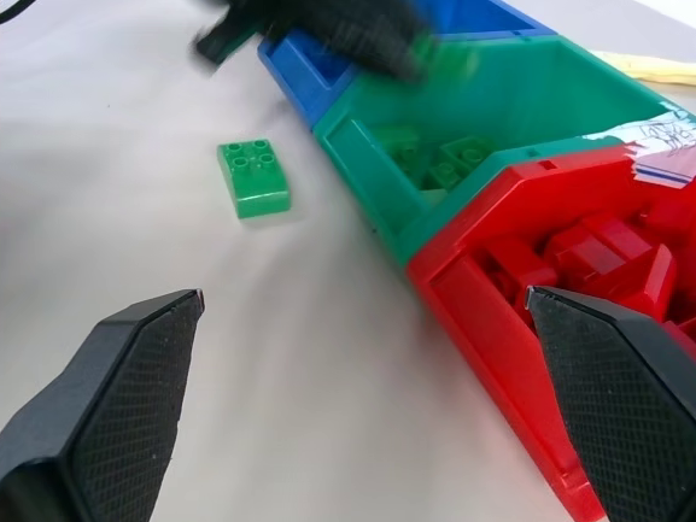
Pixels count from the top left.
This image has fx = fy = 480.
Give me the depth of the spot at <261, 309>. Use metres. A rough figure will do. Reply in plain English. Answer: The spot at <261, 309> has a depth from the camera of 0.23 meters.
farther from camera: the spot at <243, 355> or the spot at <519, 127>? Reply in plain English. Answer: As for the spot at <243, 355> and the spot at <519, 127>, the farther away is the spot at <519, 127>.
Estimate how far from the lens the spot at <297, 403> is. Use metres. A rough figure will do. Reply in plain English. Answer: Seen from the camera, the spot at <297, 403> lies at a depth of 0.20 meters.
